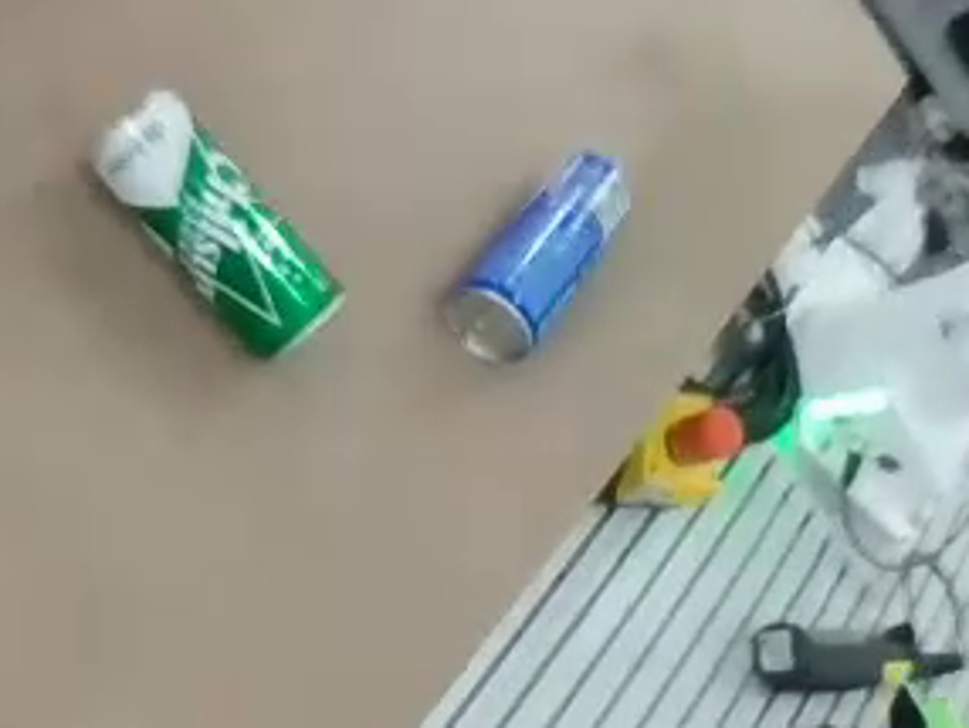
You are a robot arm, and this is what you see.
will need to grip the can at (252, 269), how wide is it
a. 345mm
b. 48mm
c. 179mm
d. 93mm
b
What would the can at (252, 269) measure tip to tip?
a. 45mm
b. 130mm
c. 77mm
b
